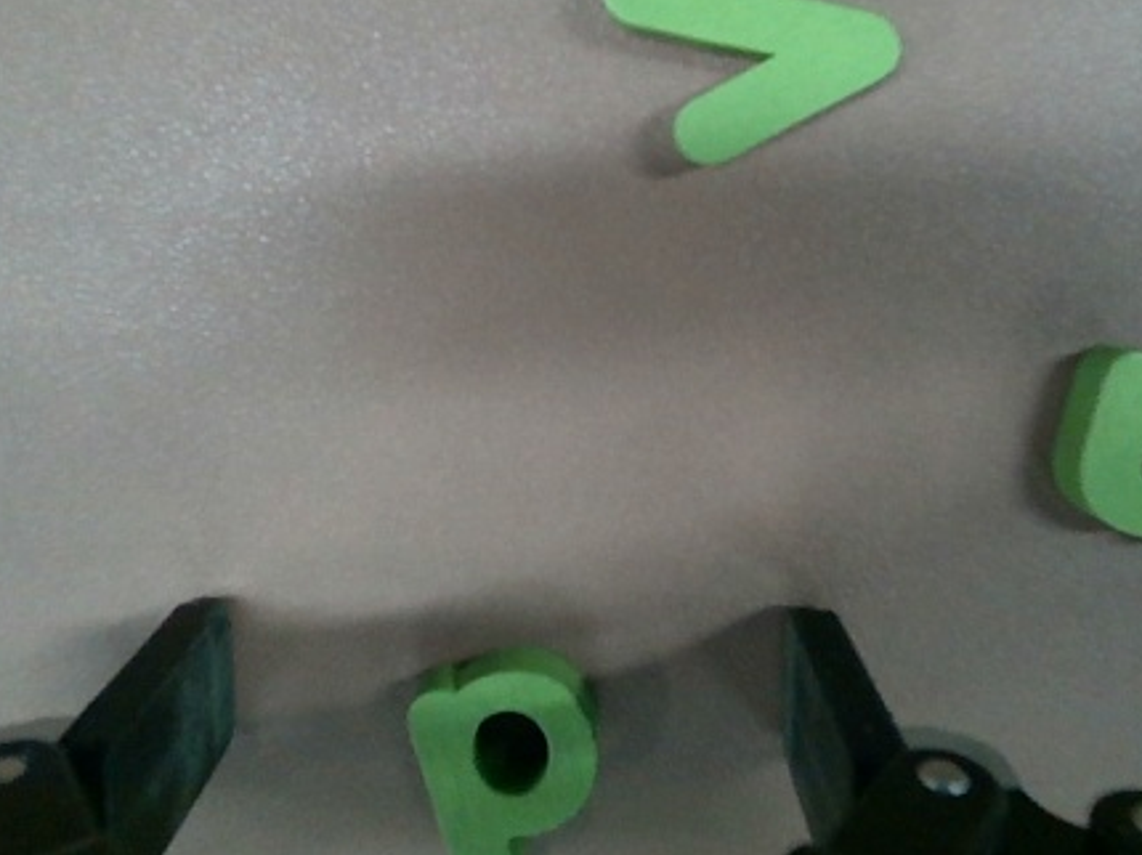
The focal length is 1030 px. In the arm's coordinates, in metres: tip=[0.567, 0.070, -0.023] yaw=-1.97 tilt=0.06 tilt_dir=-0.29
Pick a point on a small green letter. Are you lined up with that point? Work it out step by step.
Small green letter: pixel (503, 723)
Spot straight below the gripper: (509, 666)
Gap right in the picture ~ 0.000 m
Gap up in the picture ~ -0.001 m
Picture right, in the arm's axes = (cos(yaw), sin(yaw)) = (cos(-1.97), sin(-1.97)) = (-0.389, -0.921)
Picture up, in the arm's axes = (-sin(yaw), cos(yaw)) = (0.921, -0.389)
Move = gap right * picture right + gap up * picture up = 0.000 * (-0.389, -0.921) + (-0.001) * (0.921, -0.389) = (-0.001, 0.000) m
Goal = tip + move = (0.567, 0.070) + (-0.001, 0.000) = (0.566, 0.070) m
Length of the move = sqrt((-0.001)**2 + 0.000**2) = 0.001 m
Lined up (within 0.02 m)? 0.001 < 0.02, so yes
